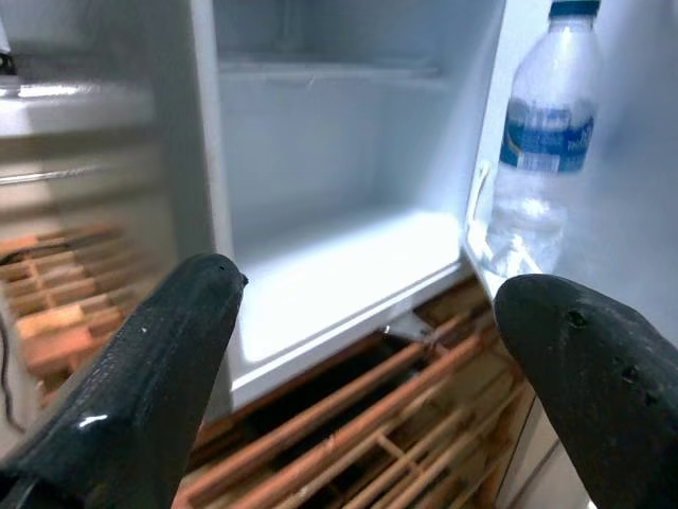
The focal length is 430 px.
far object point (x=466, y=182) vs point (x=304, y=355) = Point (x=466, y=182).
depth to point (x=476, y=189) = 17.4 in.
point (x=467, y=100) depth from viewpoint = 18.5 in.
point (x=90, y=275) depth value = 17.5 in.
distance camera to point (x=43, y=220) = 22.3 in.
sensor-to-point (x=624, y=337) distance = 2.6 in.
